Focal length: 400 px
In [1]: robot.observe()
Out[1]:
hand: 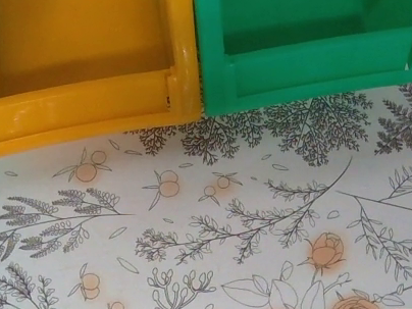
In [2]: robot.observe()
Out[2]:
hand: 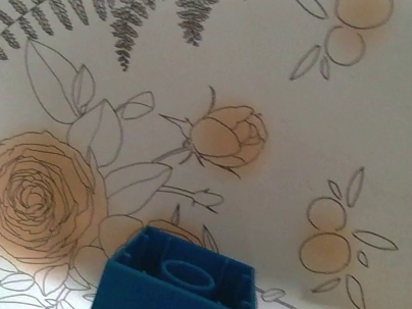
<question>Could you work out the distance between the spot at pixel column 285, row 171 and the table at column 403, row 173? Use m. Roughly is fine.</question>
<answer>0.03m</answer>
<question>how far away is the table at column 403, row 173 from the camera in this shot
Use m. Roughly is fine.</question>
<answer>0.10m</answer>
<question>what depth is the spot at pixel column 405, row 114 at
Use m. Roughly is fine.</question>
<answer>0.10m</answer>
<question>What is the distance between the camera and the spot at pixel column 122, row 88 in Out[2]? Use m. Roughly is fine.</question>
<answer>0.11m</answer>
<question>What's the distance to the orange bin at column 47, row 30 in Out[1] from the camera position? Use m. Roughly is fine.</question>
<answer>0.24m</answer>
